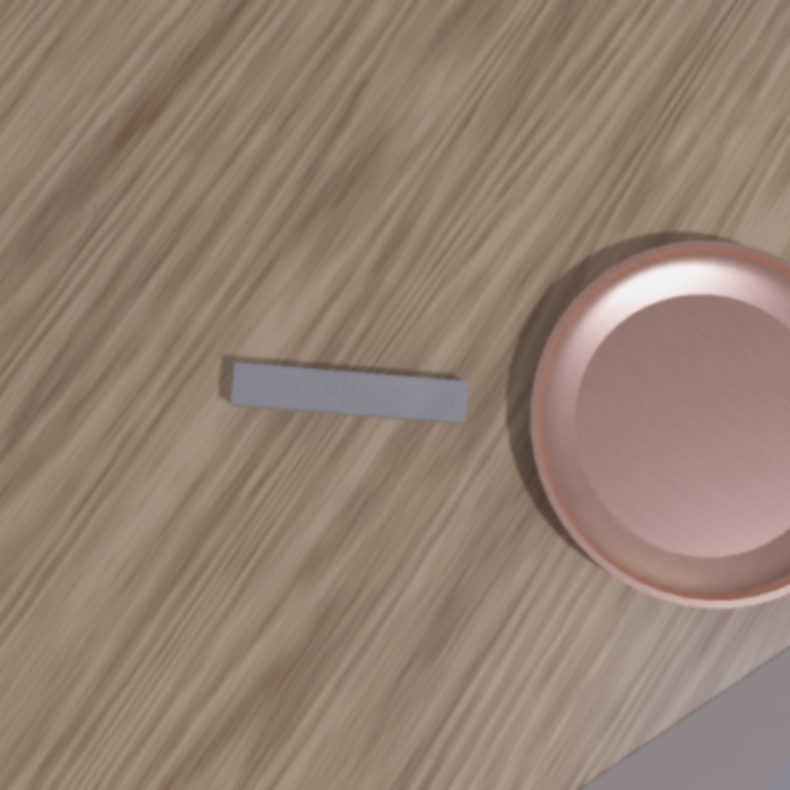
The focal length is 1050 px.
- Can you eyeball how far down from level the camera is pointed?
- 83°
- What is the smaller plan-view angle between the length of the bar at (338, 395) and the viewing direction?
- 82°
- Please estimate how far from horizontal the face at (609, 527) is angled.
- 16°
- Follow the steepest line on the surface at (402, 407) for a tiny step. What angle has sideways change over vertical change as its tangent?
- 89°
